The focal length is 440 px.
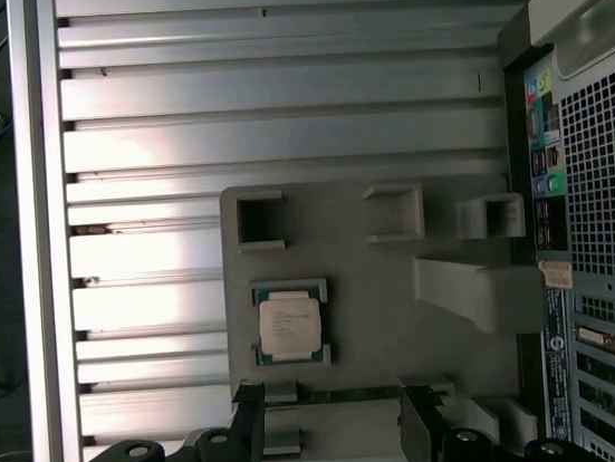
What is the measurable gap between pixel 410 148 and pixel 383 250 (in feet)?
0.265

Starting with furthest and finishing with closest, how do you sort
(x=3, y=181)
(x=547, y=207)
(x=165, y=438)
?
(x=3, y=181), (x=165, y=438), (x=547, y=207)

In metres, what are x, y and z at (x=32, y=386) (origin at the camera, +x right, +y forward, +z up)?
(-0.205, 0.326, -0.116)

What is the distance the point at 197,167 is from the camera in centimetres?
33.5

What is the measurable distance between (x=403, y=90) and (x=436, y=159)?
0.191ft

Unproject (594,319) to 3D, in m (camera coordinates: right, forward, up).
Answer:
(0.182, 0.277, -0.056)

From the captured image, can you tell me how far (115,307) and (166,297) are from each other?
0.130 feet

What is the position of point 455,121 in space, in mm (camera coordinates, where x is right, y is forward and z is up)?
(114, 339, 85)

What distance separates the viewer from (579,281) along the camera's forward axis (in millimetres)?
274

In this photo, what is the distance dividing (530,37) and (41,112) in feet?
1.160

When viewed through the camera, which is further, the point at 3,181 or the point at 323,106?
the point at 3,181

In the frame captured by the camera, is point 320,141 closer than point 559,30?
No

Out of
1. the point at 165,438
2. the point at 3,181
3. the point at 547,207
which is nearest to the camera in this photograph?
the point at 547,207

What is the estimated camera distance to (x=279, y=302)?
12.31 inches

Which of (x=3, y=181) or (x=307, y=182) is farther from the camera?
(x=3, y=181)

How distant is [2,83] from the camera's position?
3.758ft

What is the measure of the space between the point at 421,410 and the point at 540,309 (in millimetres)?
95

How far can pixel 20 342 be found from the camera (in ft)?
3.713

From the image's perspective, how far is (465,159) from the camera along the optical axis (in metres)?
0.339

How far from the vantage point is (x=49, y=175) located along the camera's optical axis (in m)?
0.330

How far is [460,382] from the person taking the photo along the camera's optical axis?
1.082 feet

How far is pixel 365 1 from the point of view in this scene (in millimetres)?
340

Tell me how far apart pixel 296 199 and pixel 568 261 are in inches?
7.42
